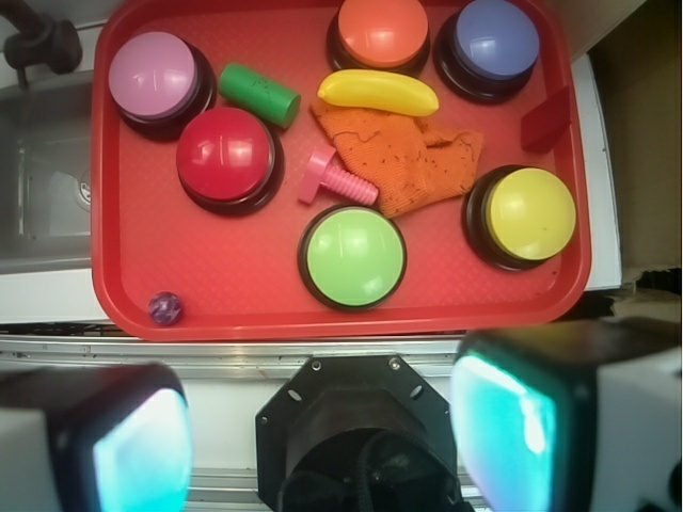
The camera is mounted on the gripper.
| point <395, 146> observed depth | 26.6 cm. |
| range point <528, 153> to point <63, 240> | 41.7 cm. |
| viewer distance to point <528, 153> | 30.4 cm. |
| distance from camera to point <335, 331> | 28.2 cm. |
| depth reading for point <289, 21> | 30.0 cm. |
